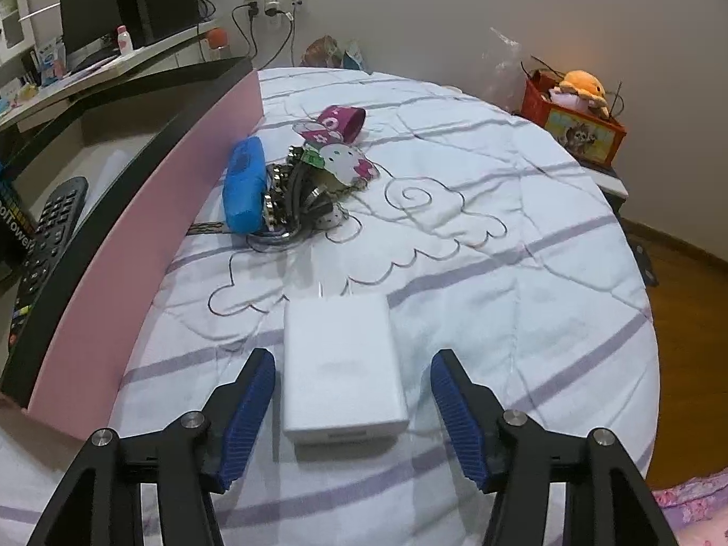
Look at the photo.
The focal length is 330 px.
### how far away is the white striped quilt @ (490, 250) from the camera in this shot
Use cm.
16 cm

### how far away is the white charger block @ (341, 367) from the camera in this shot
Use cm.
10 cm

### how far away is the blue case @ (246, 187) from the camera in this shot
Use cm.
17 cm

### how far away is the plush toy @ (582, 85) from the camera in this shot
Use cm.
68 cm

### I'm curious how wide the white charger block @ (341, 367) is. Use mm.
37 mm

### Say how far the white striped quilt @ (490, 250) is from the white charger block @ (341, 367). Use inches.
4 in

